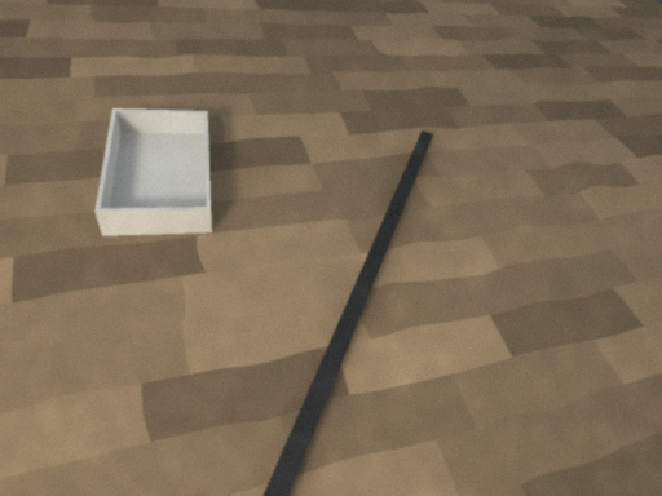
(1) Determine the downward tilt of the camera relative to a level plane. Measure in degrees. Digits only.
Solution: 49
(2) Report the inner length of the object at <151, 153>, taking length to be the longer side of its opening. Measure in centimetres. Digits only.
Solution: 8.5
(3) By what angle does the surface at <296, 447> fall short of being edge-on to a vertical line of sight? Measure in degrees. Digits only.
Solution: 90
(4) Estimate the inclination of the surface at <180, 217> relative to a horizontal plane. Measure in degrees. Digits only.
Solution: 89
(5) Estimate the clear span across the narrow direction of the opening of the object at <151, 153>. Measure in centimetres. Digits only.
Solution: 5.3
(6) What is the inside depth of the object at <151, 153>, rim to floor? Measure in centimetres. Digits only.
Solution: 1.7
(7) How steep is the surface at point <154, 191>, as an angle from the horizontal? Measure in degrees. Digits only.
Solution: 0
